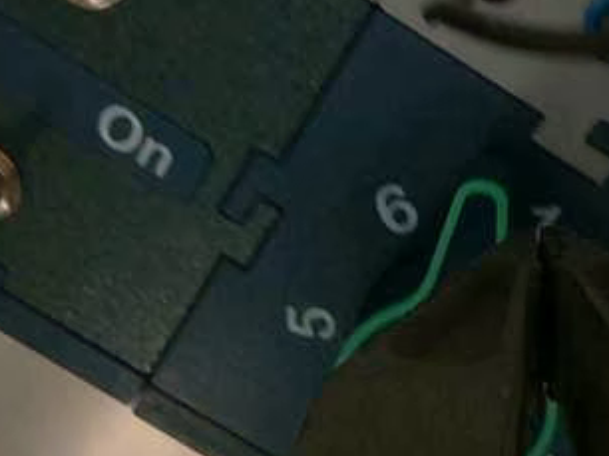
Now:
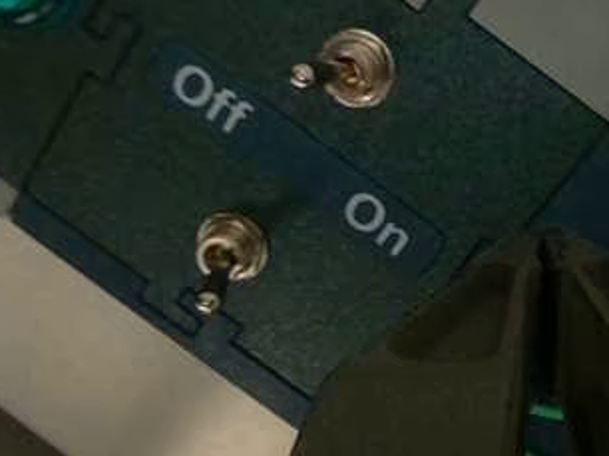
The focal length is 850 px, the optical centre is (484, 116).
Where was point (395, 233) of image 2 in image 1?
[156, 151]
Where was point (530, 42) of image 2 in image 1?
out of view
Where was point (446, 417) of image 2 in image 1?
on the gripper
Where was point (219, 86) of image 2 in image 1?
out of view
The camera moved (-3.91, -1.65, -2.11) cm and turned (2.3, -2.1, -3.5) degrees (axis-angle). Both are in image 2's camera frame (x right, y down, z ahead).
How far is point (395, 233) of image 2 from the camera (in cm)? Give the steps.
Same point in image 1: (156, 151)
Lens distortion: small
Corrected for the turn = (156, 151) rotated by (-2.3, 2.1, 3.5) degrees = (188, 166)
Disparity in x = 188 - 395 = -207 px
Pixels from centre = 188 - 484 = -296 px
Depth = (focal length · move right - pixels from centre · move ahead) / disparity = (850 · (-3.91) - (-296) · (-2.11)) / (-207) = (-3323.5 - 624.56) / (-207) = -3948.06 / (-207) = 19.1 cm
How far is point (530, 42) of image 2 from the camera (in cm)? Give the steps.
Same point in image 1: out of view, so can't triangulate
Depth by eye ≈ 17.4 cm
